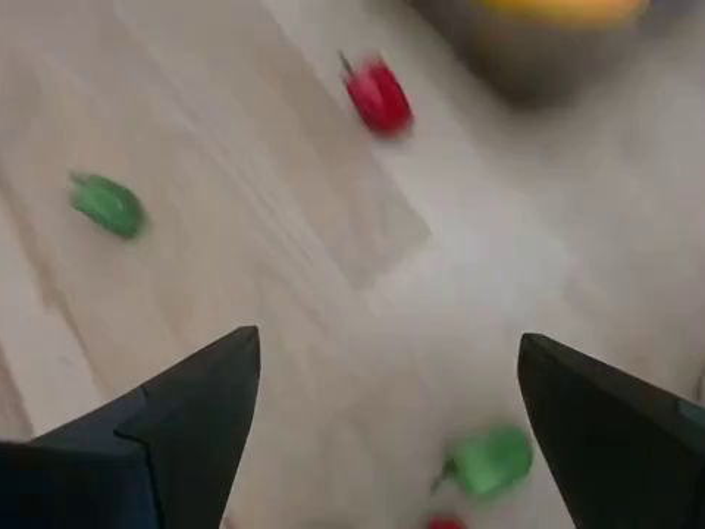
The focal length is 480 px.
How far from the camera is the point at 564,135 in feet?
0.76

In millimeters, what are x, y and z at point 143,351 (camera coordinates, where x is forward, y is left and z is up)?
(250, 111, -46)

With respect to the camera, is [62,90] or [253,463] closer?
[253,463]

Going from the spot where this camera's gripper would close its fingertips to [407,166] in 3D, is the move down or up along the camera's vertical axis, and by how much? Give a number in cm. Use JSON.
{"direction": "up", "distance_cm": 6.9}

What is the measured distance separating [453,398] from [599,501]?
14.2 cm

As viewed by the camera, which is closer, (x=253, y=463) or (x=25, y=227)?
(x=253, y=463)

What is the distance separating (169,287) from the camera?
0.833 feet

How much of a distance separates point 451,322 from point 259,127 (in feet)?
0.48

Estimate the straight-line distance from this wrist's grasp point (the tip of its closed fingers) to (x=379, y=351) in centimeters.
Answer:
12.1

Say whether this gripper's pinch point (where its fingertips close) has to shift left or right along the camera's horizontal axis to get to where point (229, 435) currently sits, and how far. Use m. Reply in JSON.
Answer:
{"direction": "left", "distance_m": 0.032}

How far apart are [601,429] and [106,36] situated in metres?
0.33

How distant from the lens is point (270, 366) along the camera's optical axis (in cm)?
23.6

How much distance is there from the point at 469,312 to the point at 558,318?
0.131 feet

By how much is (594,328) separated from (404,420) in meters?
0.10

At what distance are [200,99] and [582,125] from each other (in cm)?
20.3

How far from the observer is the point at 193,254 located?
0.26 m

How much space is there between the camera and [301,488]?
0.22m

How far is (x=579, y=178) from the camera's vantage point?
225 mm

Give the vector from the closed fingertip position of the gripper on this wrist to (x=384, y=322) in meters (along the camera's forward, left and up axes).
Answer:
(0.121, -0.005, -0.009)

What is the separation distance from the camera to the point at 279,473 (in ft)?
0.74

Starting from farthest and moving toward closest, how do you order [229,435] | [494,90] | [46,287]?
[46,287], [494,90], [229,435]

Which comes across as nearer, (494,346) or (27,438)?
(494,346)

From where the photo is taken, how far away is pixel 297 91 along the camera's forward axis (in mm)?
260

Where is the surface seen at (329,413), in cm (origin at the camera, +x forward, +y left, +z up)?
(22.7, 1.1, -7.1)

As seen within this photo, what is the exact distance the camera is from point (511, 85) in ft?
0.78

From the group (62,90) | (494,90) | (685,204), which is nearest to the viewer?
(685,204)

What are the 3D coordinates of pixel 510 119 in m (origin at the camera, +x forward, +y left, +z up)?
(0.236, -0.078, 0.072)
